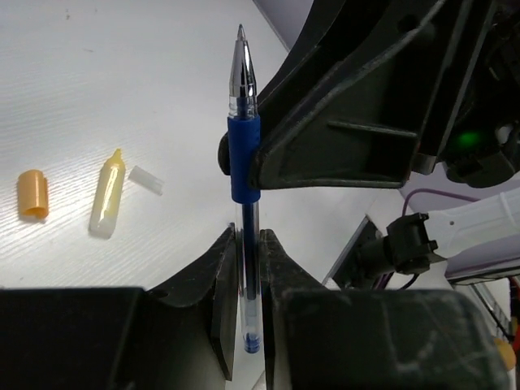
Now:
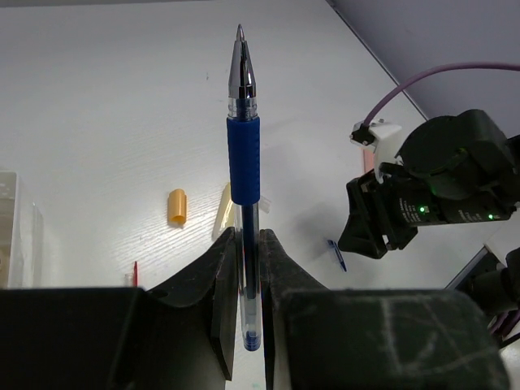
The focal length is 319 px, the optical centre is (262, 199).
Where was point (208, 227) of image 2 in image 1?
[82, 219]
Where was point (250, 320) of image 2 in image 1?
moved
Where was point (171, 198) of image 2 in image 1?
[22, 183]
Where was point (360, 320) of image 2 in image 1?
on the gripper
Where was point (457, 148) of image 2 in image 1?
moved
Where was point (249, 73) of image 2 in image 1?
moved
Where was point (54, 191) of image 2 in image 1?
out of view
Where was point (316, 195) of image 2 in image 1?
[214, 172]
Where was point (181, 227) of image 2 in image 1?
[42, 221]
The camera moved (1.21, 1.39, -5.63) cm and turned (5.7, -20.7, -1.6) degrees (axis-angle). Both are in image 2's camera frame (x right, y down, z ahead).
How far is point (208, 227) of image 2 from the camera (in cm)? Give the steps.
In image 1: (82, 219)
Lens distortion: small
Corrected for the turn = (82, 219) rotated by (-5.7, 20.7, 1.6) degrees = (211, 244)
Shift in y = 244 − 227 = 17 px
Pixels from centre = 244 − 199 = 45 px
Depth = (focal length × move down − pixels from centre × move ahead) ÷ shift = (319 × 1.39 − 45 × (-5.63)) ÷ 17 = (443.41 − (-253.35)) ÷ 17 = 696.76 ÷ 17 = 41.0 cm
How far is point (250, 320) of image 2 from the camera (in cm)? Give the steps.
In image 1: it moved, so can't triangulate
Estimated depth ≈ 13.9 cm
